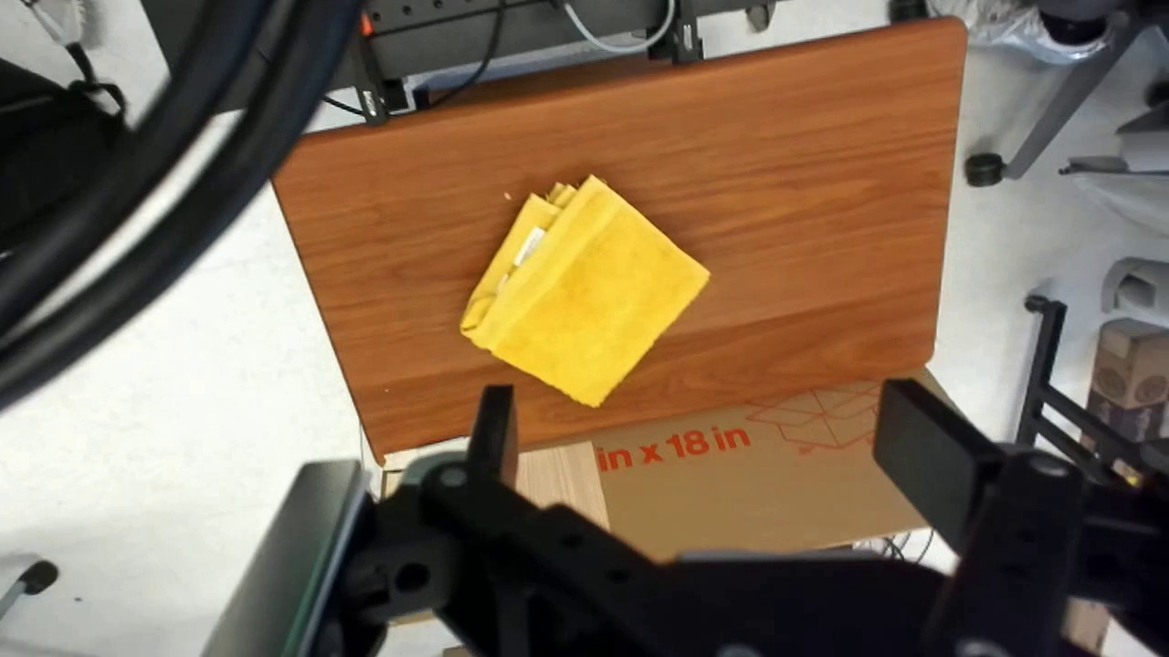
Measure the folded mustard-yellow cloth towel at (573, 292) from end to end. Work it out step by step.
Actual size ≈ 18.7 cm
Opposite edges: (512, 365), (641, 214)
Apparent size = √((641 - 512)² + (365 - 214)²) = 199 px
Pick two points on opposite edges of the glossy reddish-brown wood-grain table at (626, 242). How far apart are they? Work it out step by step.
Actual size ≈ 59.6 cm
Opposite edges: (317, 302), (951, 181)
Apparent size = √((951 - 317)² + (302 - 181)²) = 645 px
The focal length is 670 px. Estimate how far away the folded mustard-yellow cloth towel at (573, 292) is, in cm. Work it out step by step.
Depth = focal length × actual size / apparent size = 670 × 18.7 / 199 = 63.0 cm
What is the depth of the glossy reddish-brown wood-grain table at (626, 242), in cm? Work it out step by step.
Depth = focal length × actual size / apparent size = 670 × 59.6 / 645 = 61.9 cm
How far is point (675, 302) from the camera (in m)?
0.64
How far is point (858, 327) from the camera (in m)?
0.69
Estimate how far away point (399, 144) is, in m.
0.56
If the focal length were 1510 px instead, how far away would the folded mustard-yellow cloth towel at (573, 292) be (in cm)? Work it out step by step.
Depth = focal length × actual size / apparent size = 1510 × 18.7 / 199 = 141.9 cm
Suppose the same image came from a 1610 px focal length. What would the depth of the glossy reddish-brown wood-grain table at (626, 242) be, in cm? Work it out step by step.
Depth = focal length × actual size / apparent size = 1610 × 59.6 / 645 = 148.8 cm
